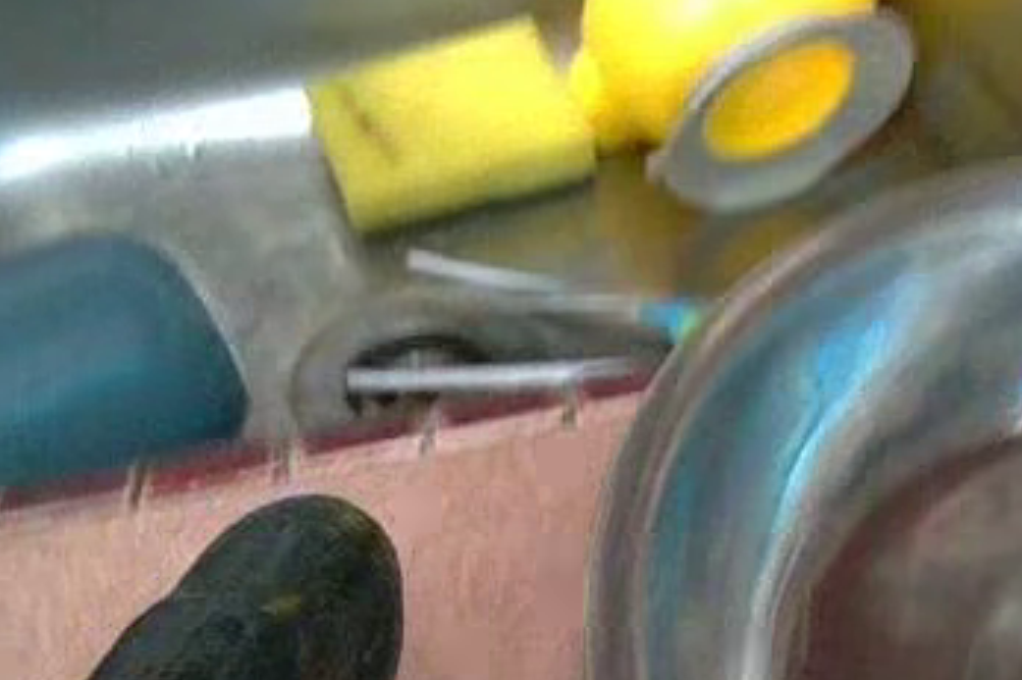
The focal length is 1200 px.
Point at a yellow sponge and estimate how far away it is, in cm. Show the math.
Pixel: (452, 125)
Endpoints: (330, 161), (570, 92)
Span in the image = √((570 − 330)² + (161 − 92)²) = 250 px
Physical span ≈ 8.6 cm
Distance = focal length × physical span ÷ span in the image = 1200 × 8.6 ÷ 250 = 41.3 cm
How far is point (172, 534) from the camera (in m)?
0.152
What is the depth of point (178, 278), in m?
0.306
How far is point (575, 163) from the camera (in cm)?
41.6
